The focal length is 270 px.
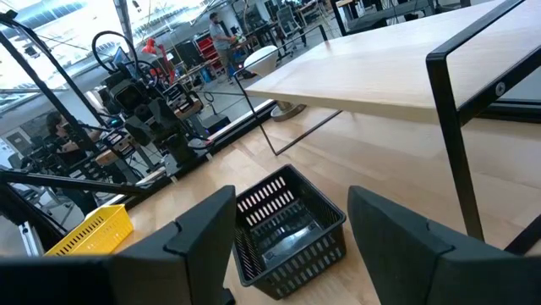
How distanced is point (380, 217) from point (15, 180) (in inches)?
30.95

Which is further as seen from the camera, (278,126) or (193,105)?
(278,126)

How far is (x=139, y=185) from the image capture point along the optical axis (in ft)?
2.315

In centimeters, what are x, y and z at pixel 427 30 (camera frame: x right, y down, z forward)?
(17.3, -13.2, 29.9)

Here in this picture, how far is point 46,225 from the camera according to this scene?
0.636m

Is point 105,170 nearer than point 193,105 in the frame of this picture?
No

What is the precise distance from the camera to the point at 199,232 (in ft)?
0.224

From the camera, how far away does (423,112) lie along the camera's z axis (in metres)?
0.174

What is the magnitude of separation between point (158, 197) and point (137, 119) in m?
0.223

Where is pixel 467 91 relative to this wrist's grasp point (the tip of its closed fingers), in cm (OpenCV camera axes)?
(10.4, -5.2, 4.9)

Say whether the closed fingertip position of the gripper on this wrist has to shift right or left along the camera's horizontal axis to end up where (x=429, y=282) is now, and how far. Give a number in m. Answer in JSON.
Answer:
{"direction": "right", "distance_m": 0.025}

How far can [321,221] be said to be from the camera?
0.336 metres

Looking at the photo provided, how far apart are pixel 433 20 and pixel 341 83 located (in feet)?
0.477

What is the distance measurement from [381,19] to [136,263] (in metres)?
3.651

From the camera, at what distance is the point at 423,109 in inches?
6.84

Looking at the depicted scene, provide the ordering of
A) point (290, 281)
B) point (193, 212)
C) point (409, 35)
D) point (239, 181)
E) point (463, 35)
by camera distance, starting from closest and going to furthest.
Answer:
point (193, 212)
point (463, 35)
point (290, 281)
point (409, 35)
point (239, 181)

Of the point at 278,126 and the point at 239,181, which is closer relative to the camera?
the point at 239,181

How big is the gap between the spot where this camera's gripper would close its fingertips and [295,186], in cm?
27.4

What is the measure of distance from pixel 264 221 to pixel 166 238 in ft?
1.073

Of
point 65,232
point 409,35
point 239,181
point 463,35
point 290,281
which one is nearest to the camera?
point 463,35

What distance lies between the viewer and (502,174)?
0.282m

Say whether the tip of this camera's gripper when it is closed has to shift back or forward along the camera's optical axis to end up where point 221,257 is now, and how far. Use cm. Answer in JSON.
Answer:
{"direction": "back", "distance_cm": 2.4}

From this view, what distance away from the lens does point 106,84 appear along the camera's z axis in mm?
545

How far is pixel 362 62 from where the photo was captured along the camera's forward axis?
314 millimetres

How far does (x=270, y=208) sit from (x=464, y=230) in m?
0.223

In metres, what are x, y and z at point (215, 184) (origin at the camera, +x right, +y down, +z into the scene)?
(-0.115, 0.071, 0.586)

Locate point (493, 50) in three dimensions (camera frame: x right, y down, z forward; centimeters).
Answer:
(14.9, -6.6, 18.1)
